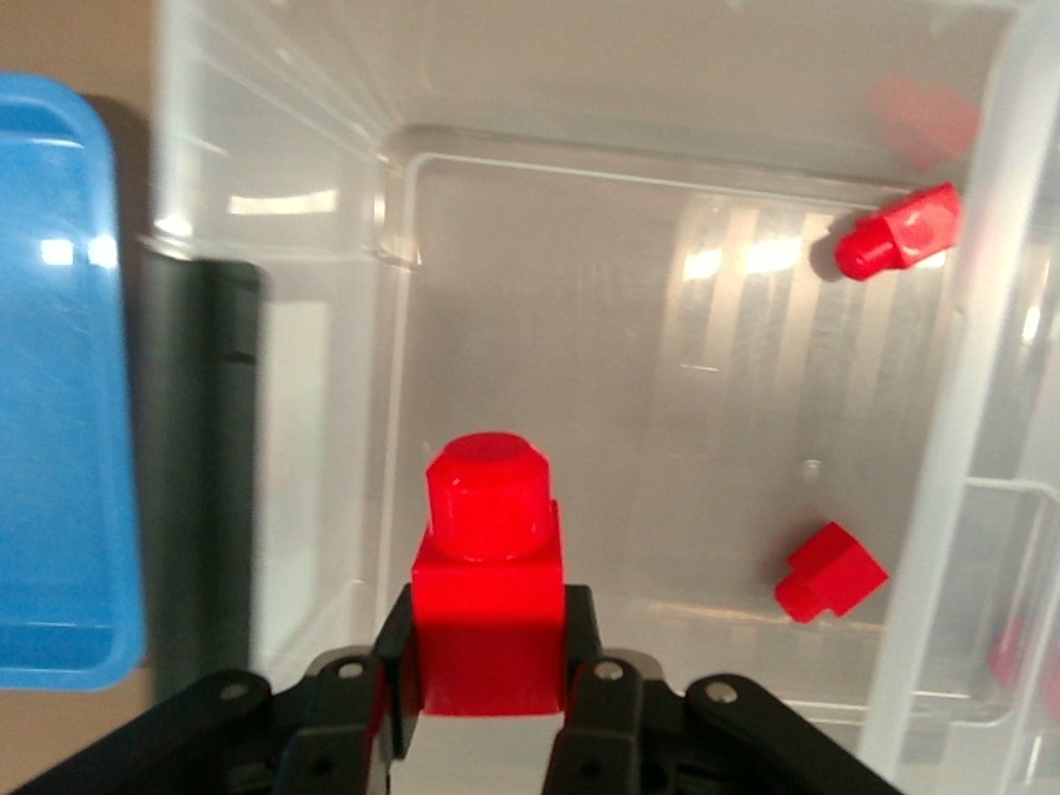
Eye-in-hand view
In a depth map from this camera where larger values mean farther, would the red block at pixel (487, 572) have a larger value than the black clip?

no

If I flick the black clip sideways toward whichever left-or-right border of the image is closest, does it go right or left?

left

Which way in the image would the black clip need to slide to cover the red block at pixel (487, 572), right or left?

right

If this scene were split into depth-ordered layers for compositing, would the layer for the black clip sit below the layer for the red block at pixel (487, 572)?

yes

